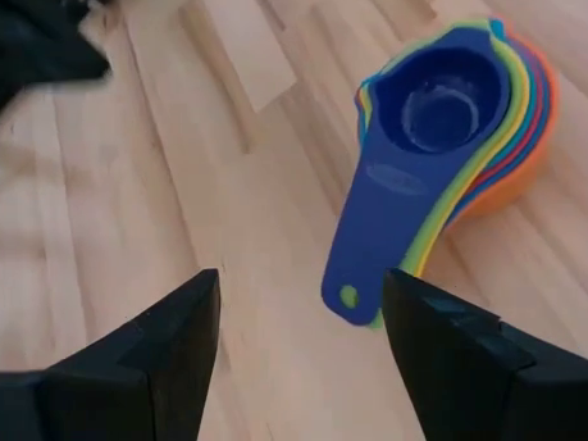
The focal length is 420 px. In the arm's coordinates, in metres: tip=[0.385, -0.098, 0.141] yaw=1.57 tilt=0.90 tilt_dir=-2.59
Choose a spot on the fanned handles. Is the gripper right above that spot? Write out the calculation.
Fanned handles: pixel (374, 257)
Spot straight below the gripper: (434, 327)
Error right in the image: about -0.006 m
Error up in the image: about 0.024 m
Image right, in the arm's axes = (cos(yaw), sin(yaw)) = (cos(1.57), sin(1.57)) = (0.001, 1.000)
Image up, in the arm's axes = (-sin(yaw), cos(yaw)) = (-1.000, 0.001)
Move = error right * image right + error up * image up = -0.006 * (0.001, 1.000) + 0.024 * (-1.000, 0.001) = (-0.024, -0.006) m
Goal = tip + move = (0.385, -0.098) + (-0.024, -0.006) = (0.361, -0.104) m
Distance to move = sqrt((-0.024)^2 + (-0.006)^2) = 0.025 m
Lined up (within 0.02 m)? 0.025 >= 0.02, so no
